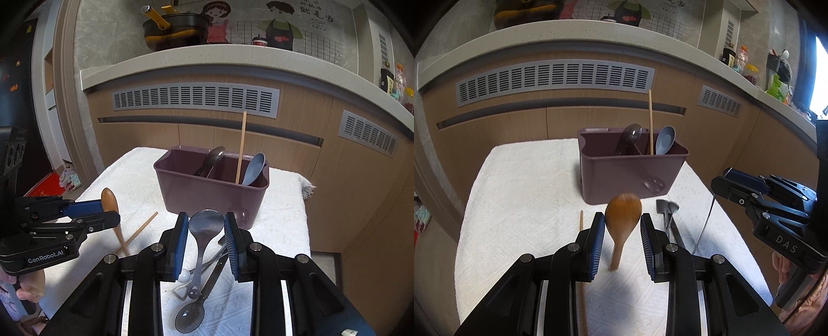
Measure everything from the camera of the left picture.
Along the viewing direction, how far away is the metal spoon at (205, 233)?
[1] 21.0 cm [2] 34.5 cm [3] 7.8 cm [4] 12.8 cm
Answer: [4]
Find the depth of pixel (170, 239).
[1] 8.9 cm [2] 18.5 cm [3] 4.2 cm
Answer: [1]
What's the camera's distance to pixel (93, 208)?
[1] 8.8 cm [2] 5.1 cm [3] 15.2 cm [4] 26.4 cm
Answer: [3]
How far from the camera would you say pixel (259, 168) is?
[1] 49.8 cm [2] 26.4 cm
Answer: [2]
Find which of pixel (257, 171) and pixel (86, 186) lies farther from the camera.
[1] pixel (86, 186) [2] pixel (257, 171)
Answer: [1]
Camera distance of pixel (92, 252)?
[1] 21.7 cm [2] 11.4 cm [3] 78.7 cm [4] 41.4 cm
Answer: [1]
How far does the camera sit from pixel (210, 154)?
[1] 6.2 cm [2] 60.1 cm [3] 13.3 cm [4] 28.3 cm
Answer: [4]
